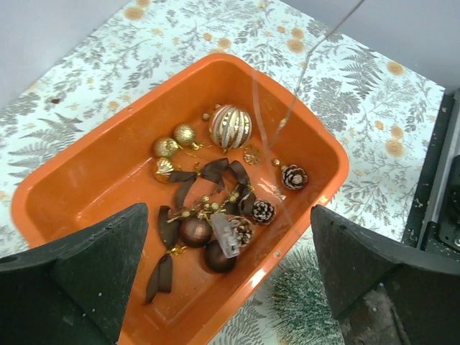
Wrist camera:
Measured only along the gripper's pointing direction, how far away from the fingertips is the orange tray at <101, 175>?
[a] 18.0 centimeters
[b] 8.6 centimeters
a
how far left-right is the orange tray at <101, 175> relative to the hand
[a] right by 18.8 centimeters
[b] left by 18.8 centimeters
b
